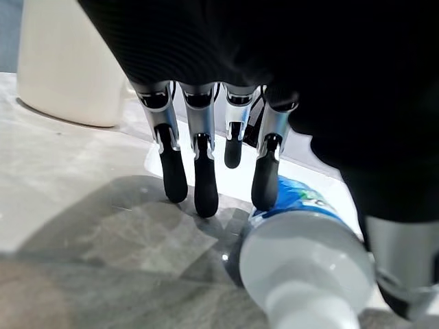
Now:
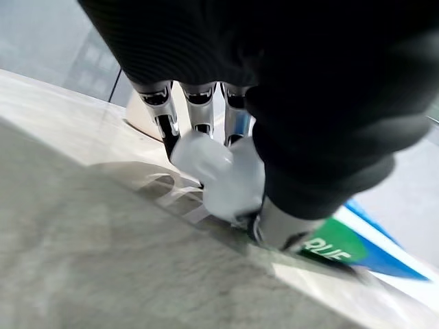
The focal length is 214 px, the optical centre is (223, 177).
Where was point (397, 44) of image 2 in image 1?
on the gripper
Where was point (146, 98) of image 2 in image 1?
on the gripper
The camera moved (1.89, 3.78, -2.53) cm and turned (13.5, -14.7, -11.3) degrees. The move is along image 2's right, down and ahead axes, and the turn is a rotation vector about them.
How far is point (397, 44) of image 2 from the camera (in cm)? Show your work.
Match in image 1: it moves with the camera, so can't triangulate
Estimated depth ≈ 3.9 cm
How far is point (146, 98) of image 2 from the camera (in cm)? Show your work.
Match in image 1: it moves with the camera, so can't triangulate
Estimated depth ≈ 11.7 cm
